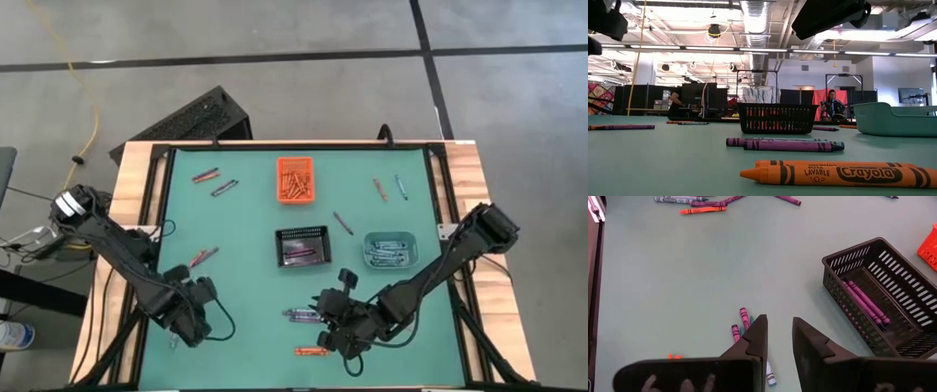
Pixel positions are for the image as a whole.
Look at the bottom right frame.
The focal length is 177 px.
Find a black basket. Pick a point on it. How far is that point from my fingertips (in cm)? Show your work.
Where the fingertips would meet: pixel (781, 324), depth ≈ 10.9 cm
Black basket: pixel (844, 260), depth ≈ 25.5 cm
Ahead = object depth − fingertip depth = 25.5 − 10.9 = 14.6 cm
Right of the fingertips ≈ 10.5 cm
Down from the fingertips ≈ -6.7 cm
Distance = √(ahead² + right² + down²) = √(14.6² + 10.5² + (-6.7)²) = 19.2 cm
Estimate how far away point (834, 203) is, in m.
0.382
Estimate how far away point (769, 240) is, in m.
0.320
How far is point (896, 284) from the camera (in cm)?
25.3
